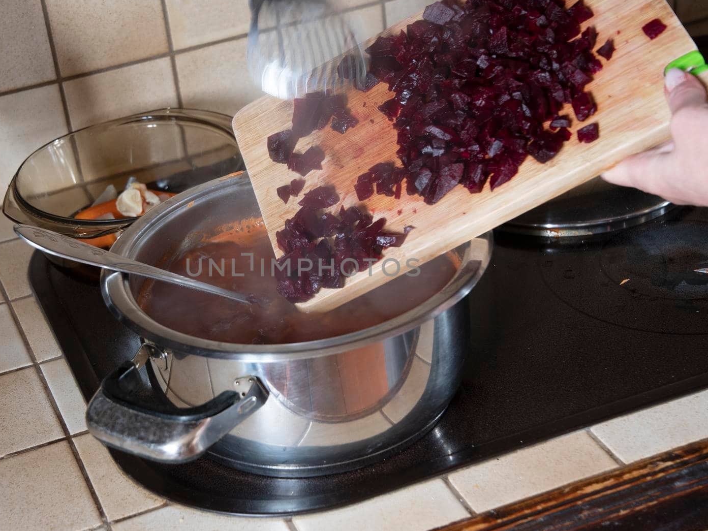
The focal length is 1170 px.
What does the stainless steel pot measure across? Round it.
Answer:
21 cm.
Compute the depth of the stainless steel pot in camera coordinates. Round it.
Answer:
68 cm.
